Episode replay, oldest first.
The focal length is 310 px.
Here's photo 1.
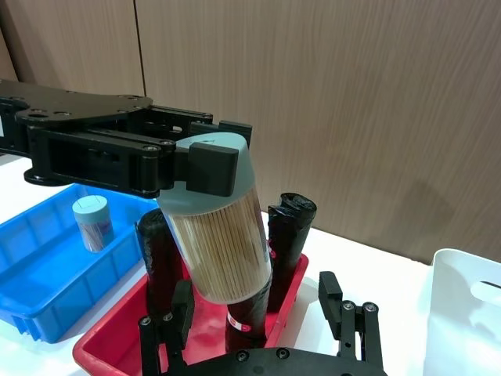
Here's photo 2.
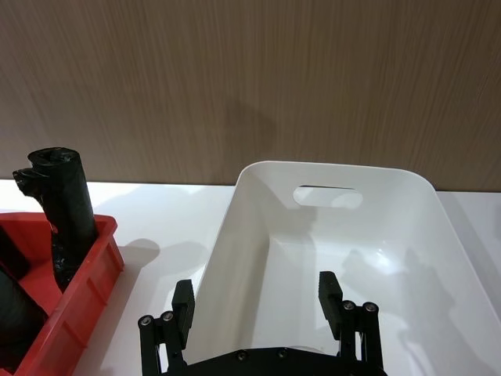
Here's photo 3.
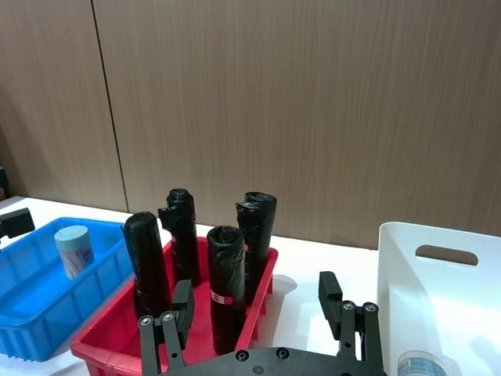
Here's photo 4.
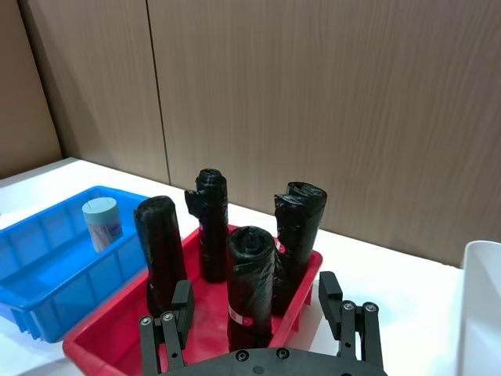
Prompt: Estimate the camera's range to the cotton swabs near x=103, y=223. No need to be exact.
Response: about 46 cm

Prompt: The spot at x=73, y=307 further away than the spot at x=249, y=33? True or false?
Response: false

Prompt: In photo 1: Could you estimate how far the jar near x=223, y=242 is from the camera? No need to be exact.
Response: about 16 cm

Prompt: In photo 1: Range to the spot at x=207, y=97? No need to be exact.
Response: about 57 cm

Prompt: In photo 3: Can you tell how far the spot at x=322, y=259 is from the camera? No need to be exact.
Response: about 58 cm

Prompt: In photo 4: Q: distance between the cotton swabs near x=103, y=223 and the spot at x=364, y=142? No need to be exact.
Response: about 41 cm

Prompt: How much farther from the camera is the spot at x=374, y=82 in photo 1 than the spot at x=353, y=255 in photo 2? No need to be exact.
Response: 6 cm

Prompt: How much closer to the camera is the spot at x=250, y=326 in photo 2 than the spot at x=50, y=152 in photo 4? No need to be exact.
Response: 55 cm

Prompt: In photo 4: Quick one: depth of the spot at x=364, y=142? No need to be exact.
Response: about 47 cm

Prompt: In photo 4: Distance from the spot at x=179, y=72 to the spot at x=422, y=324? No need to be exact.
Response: about 57 cm

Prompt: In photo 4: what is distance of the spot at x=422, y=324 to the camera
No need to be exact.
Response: about 38 cm

